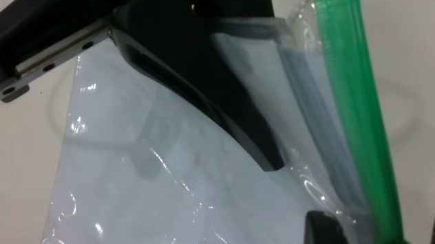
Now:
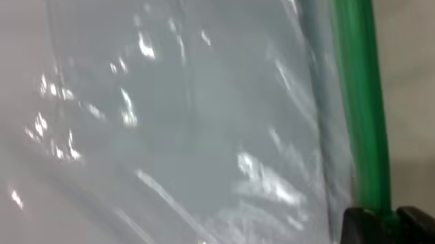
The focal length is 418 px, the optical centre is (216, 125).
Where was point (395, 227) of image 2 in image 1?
on the gripper
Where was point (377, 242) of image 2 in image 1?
on the gripper
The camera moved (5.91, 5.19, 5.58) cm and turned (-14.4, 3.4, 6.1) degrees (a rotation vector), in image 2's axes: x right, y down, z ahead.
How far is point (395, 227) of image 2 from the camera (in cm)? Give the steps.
Match in image 1: it moves with the camera, so can't triangulate
Depth ≈ 12.4 cm
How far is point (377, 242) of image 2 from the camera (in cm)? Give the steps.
Match in image 1: it moves with the camera, so can't triangulate
Depth ≈ 10.3 cm
